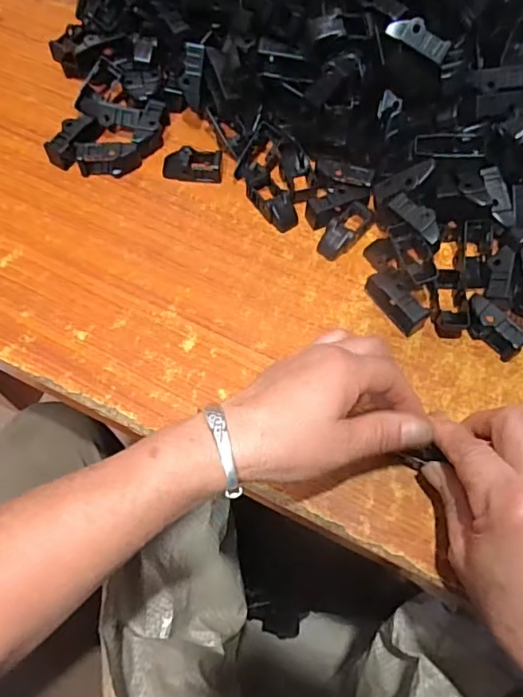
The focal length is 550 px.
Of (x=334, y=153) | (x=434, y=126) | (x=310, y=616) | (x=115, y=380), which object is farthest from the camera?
(x=310, y=616)

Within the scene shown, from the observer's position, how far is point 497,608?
0.883ft

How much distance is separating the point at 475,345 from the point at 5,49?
51.4cm

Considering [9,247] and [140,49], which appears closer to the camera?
[9,247]

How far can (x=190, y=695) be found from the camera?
404mm

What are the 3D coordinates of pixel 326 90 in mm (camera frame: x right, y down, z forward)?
(51, -202, 430)

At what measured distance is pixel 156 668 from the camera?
0.404 m

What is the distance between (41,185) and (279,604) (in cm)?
63.7

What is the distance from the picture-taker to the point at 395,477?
0.356 meters

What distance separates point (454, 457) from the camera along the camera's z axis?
30.6cm

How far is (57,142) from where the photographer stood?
1.492 ft

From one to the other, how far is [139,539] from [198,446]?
55 millimetres

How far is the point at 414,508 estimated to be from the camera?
0.349 m

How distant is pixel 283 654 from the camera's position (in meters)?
0.735

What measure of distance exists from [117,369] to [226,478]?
0.144 m

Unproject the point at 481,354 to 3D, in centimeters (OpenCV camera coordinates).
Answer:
(16.0, 0.4, 39.8)

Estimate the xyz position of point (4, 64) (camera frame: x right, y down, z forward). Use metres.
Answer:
(-0.246, -0.272, 0.527)

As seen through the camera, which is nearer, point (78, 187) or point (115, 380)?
point (115, 380)

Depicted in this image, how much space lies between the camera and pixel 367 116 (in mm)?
457

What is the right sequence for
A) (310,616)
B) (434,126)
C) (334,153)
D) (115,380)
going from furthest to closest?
1. (310,616)
2. (334,153)
3. (434,126)
4. (115,380)

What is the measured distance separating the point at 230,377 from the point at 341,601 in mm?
539

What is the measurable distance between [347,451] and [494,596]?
0.099 m

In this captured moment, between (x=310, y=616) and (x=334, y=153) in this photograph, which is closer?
(x=334, y=153)
